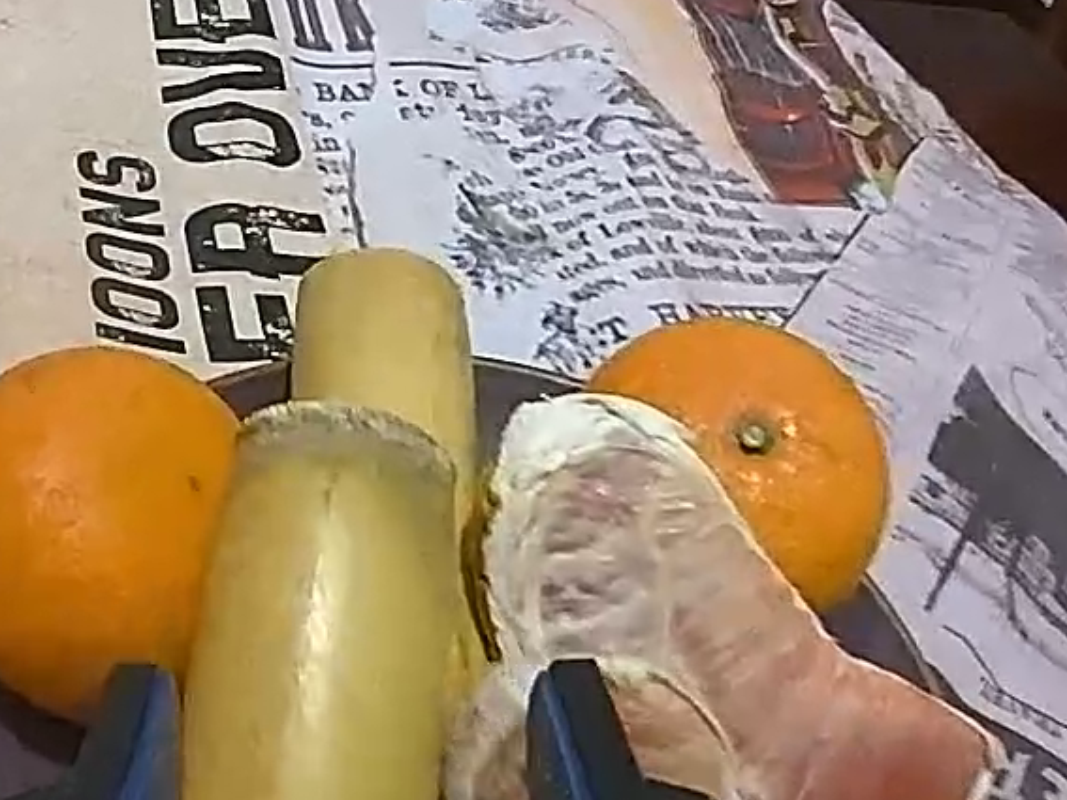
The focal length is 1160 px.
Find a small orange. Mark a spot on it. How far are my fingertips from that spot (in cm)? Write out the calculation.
Where the fingertips would meet: pixel (362, 704), depth ~ 13.1 cm
Small orange: pixel (72, 501), depth ~ 16.6 cm
Ahead = object depth - fingertip depth = 16.6 - 13.1 = 3.5 cm
Right of the fingertips ~ -4.3 cm
Down from the fingertips ~ -2.0 cm
Distance = sqrt(ahead**2 + right**2 + down**2) = sqrt(3.5**2 + (-4.3)**2 + (-2.0)**2) = 5.9 cm
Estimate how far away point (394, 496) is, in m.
0.16
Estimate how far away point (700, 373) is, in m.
0.21
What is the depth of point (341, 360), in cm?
21.4
